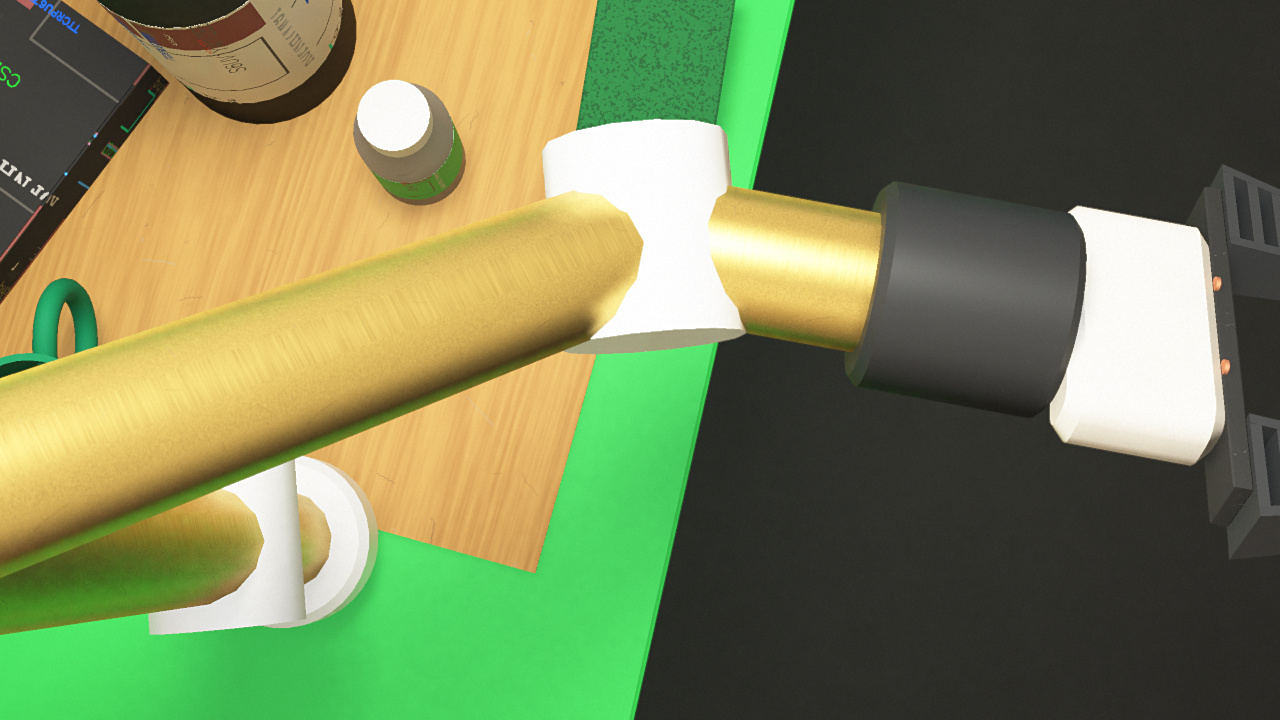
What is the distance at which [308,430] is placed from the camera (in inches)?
17.24

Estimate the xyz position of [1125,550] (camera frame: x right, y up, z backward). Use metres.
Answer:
(0.441, -0.173, -1.558)

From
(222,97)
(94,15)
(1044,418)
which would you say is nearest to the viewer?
(222,97)

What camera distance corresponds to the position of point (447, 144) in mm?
739

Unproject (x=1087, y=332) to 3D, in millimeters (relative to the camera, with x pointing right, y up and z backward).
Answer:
(134, 8, -513)

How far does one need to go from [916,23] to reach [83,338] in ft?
3.374

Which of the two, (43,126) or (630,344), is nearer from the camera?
(630,344)

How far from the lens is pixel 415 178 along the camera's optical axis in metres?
0.742

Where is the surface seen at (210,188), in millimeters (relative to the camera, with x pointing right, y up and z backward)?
(-201, 80, -801)

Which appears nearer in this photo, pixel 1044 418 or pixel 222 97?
pixel 222 97

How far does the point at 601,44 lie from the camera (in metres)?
0.769

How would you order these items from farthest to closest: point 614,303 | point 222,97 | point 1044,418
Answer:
point 1044,418 > point 222,97 > point 614,303

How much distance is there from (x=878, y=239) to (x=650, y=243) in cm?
6.9

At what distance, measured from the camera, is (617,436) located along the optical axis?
79.2 cm

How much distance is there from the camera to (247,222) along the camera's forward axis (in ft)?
2.622

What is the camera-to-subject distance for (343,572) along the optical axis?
749mm

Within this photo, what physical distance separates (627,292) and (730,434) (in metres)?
1.072

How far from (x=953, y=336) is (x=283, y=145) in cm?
40.7

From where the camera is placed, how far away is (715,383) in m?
1.573

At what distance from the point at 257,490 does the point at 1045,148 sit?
112.5 centimetres

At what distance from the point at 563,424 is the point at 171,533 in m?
0.273

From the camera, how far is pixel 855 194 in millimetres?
1591
